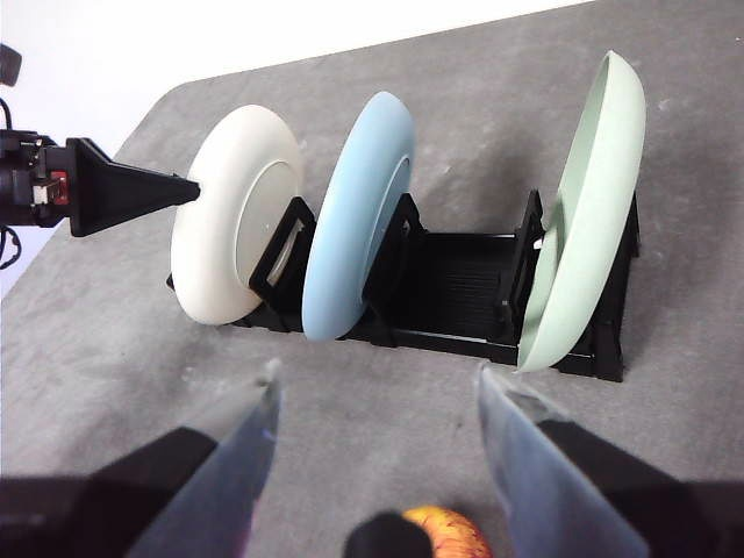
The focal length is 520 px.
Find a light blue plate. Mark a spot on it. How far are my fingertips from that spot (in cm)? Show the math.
Where the fingertips would meet: at (380, 378), depth: about 13.4 cm
Light blue plate: at (370, 177), depth: about 32.5 cm
Forward = object depth - fingertip depth = 32.5 - 13.4 = 19.1 cm
Right of the fingertips: about -0.7 cm
Down from the fingertips: about -8.8 cm
Total distance = sqrt(forward^2 + right^2 + down^2) = sqrt(19.1^2 + (-0.7)^2 + (-8.8)^2) = 21.0 cm
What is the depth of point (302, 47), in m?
0.827
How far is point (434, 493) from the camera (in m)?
0.369
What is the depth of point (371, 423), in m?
0.419
